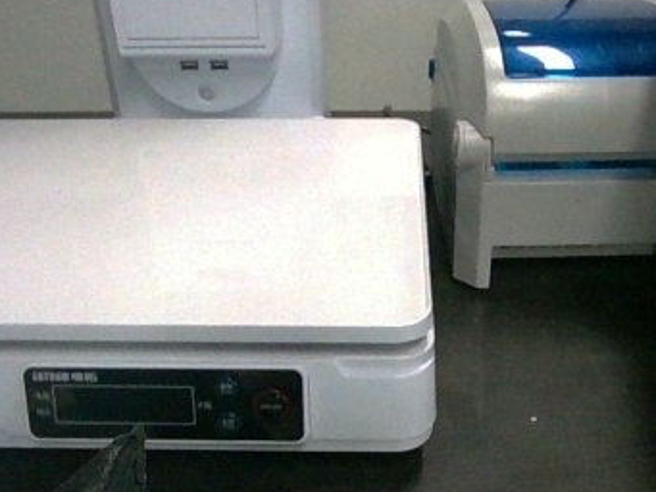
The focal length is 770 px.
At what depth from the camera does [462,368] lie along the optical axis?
0.458 metres

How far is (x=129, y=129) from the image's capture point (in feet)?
1.966

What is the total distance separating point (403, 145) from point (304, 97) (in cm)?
15.9

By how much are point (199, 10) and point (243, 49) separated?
43mm

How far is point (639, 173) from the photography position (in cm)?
49.6

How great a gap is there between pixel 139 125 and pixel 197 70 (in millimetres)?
80

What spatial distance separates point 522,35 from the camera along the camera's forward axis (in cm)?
49.3

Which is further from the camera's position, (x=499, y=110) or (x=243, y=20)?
(x=243, y=20)

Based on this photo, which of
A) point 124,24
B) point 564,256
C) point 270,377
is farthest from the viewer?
point 124,24

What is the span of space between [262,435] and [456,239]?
8.55 inches

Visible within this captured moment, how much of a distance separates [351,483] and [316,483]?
1.7cm

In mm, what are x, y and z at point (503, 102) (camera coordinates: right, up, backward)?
(107, 87, -474)

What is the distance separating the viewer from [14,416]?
38.4 cm

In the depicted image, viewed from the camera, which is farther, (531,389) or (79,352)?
(531,389)

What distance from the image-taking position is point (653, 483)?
37.3 centimetres

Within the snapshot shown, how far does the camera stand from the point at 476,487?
37.9 centimetres

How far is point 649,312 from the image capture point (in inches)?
19.46

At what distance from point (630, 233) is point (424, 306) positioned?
218 mm

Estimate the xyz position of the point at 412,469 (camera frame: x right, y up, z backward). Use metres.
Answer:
(0.043, -0.114, -0.389)

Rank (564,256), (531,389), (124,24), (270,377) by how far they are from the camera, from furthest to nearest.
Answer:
(124,24) → (564,256) → (531,389) → (270,377)

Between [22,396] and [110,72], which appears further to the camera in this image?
[110,72]

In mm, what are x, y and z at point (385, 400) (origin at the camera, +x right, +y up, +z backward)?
(28, -74, -370)

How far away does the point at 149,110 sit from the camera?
0.685 m
